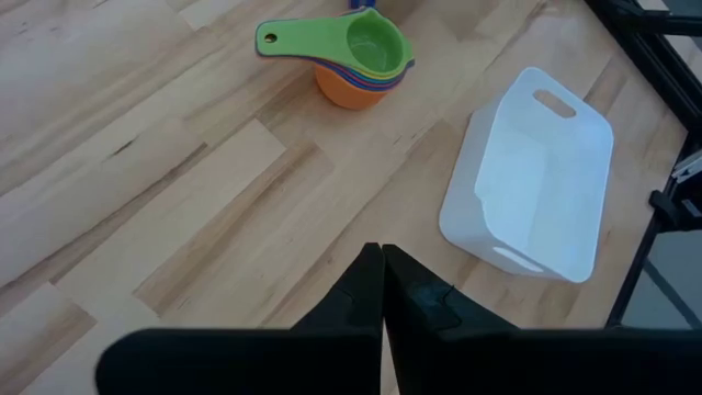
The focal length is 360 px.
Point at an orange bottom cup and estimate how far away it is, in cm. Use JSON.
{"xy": [352, 98], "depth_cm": 33.7}
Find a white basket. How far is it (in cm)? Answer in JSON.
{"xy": [520, 217], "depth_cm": 42.5}
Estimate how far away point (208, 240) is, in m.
0.30
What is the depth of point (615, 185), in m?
0.51
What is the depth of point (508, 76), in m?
0.47
